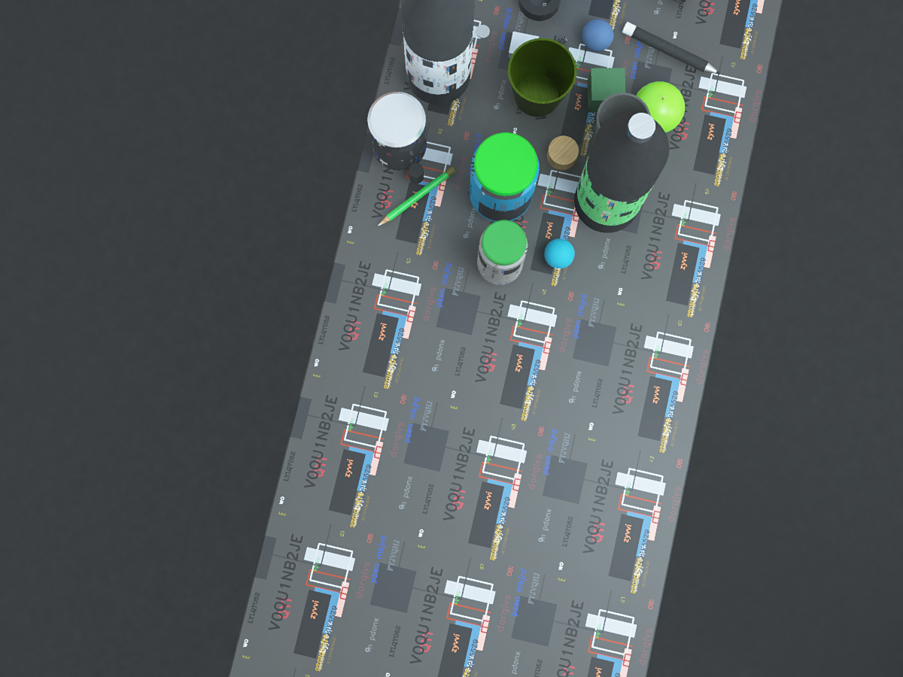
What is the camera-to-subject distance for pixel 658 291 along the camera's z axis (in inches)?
68.21

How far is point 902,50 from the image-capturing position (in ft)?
8.848

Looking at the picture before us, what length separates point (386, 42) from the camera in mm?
2691

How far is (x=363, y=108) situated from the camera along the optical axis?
2.667 metres

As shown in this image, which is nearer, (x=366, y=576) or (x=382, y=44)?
(x=366, y=576)

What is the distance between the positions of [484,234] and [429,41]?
0.243m

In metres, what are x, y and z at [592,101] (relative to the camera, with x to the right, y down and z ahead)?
(0.187, -0.315, 1.731)

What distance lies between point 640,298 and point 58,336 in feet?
4.391

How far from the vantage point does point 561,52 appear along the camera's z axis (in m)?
1.704

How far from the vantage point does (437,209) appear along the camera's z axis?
1749 millimetres

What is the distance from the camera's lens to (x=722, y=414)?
2.569 metres

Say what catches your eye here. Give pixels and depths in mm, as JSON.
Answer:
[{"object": "bottle", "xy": [621, 171], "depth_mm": 1503}, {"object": "ball", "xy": [559, 253], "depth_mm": 1700}]

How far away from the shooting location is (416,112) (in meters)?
1.656

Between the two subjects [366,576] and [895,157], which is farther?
[895,157]

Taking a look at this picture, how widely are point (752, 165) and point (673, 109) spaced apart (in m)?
0.996

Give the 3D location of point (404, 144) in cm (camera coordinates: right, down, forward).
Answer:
(-6.0, -24.7, 165.1)

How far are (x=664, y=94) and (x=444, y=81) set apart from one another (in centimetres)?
29.0

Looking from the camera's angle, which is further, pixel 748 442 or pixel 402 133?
pixel 748 442
